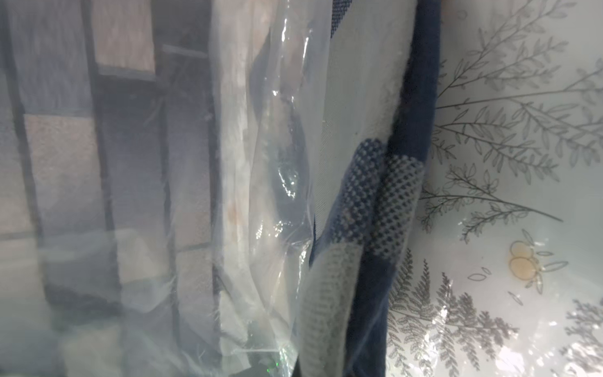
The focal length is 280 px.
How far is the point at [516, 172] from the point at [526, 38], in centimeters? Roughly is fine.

roughly 5 cm

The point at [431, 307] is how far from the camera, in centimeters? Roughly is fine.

roughly 16 cm

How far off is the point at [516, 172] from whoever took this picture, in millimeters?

roughly 118 mm

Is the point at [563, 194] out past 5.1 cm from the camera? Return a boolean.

true

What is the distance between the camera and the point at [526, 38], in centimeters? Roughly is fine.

roughly 11 cm

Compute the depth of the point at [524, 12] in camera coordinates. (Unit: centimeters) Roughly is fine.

roughly 11 cm

